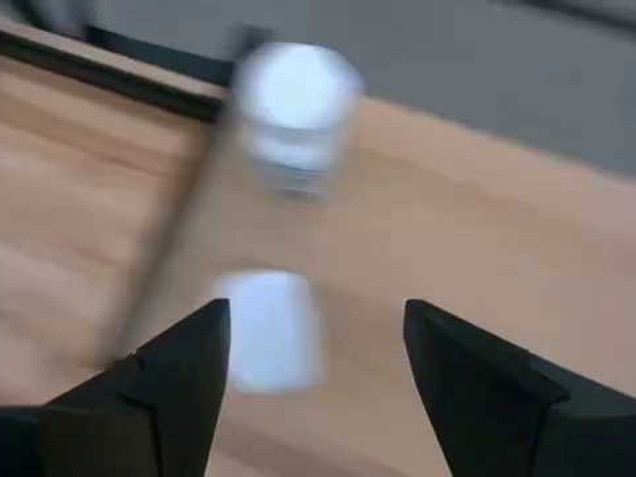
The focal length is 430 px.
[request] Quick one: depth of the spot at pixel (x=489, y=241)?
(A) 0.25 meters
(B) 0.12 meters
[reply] A
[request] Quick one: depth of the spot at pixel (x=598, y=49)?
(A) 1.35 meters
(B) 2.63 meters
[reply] A
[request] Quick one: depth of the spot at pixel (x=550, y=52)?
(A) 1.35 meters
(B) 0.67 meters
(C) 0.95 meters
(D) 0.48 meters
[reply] A
